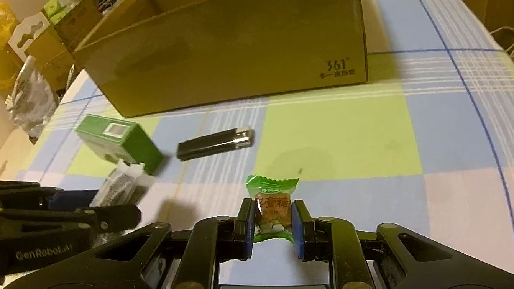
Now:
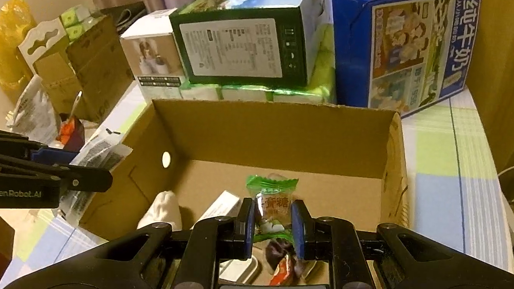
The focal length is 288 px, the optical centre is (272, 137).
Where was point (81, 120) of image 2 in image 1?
hidden
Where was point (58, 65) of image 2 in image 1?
[48, 44]
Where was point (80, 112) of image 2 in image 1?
hidden
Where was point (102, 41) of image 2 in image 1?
[86, 18]
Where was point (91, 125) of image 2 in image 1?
hidden
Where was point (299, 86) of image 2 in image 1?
out of view
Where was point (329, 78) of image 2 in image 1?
out of view
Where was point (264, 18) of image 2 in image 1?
out of view
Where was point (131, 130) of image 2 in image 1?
out of view
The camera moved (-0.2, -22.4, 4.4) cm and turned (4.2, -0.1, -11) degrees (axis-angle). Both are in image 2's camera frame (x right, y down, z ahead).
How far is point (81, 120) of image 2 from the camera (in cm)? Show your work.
Same point in image 1: hidden, so can't triangulate
Depth ≈ 110.5 cm
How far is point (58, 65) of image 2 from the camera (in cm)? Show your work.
Same point in image 1: (48, 44)
Lens distortion: too large to triangulate
Depth ≈ 93.3 cm
